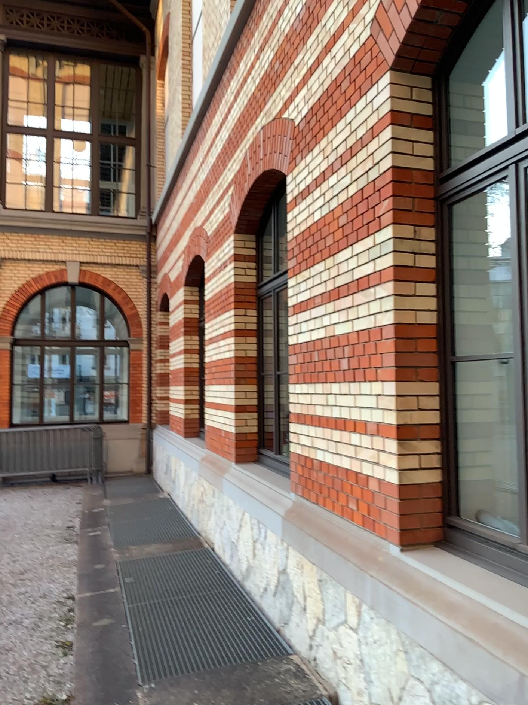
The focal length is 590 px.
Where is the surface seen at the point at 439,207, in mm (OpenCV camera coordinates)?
(885, -730, 2980)

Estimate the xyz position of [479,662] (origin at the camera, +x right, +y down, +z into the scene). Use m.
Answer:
(0.75, 1.08, 2.09)

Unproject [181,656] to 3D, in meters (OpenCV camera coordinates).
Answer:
(-0.51, 1.90, 3.75)

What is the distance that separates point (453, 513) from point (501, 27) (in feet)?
7.33

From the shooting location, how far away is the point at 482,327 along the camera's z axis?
10.1 ft

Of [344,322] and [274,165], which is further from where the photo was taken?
[274,165]

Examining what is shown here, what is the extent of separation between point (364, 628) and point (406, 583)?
1.49 ft

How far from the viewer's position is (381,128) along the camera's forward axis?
306 centimetres

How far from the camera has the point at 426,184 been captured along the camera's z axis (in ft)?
9.75

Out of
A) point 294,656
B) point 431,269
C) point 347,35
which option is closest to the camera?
point 431,269

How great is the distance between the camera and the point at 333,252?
11.8 feet

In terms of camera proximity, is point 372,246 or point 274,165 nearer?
point 372,246

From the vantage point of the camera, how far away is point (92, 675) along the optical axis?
11.8ft

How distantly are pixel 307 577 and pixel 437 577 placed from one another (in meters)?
1.35

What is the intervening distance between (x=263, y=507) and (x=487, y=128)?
317 centimetres

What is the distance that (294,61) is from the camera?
4268 mm

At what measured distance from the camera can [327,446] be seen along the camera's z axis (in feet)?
12.1

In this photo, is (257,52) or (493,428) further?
(257,52)

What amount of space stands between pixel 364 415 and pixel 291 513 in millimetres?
1271

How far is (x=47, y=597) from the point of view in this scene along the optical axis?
4.88 meters

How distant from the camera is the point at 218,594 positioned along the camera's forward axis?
473 cm

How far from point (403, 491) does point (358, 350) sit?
31.7 inches

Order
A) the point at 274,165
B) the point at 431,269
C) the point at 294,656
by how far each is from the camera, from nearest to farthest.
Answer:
the point at 431,269
the point at 294,656
the point at 274,165
